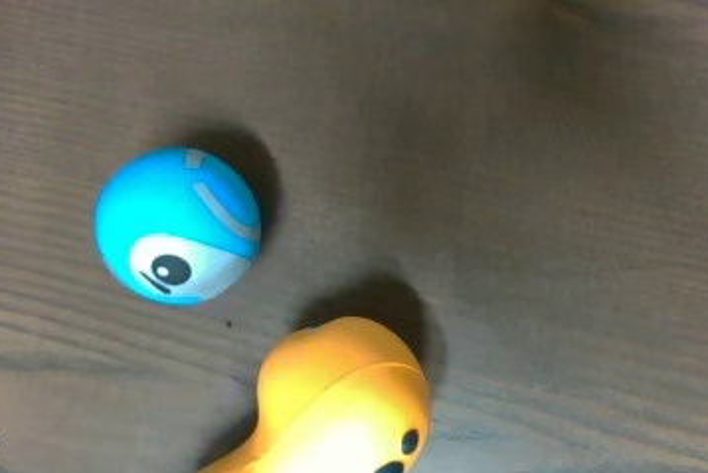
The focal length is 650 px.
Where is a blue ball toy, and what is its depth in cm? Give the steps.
Pixel: (175, 214)
Endpoints: (95, 226), (260, 226)
Size in the image = 260 - 95 = 165 px
Physical size: about 5.6 cm
Depth = focal length * physical size / size in the image = 650 * 5.6 / 165 = 22.1 cm
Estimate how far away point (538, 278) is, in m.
0.274
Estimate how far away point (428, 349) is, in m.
0.275
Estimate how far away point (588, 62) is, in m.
0.275
